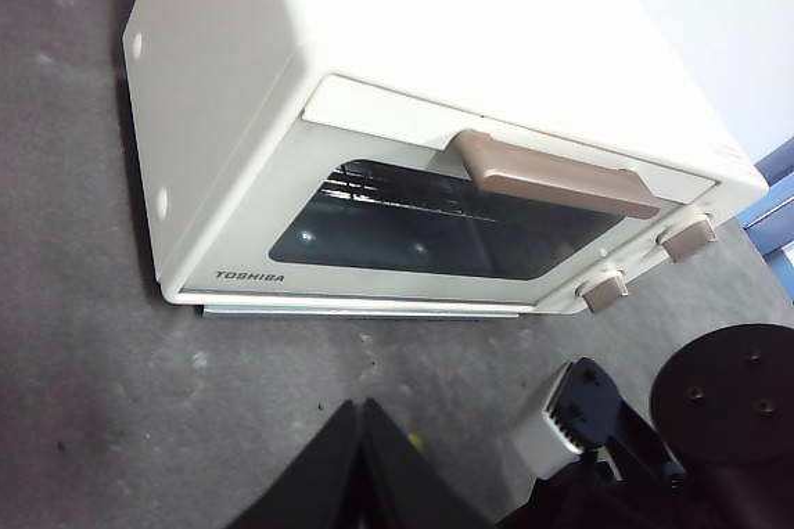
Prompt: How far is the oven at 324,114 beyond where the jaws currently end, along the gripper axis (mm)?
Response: 143

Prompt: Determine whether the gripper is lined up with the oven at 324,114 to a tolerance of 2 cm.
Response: Nope.

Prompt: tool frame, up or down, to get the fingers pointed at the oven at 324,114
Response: up

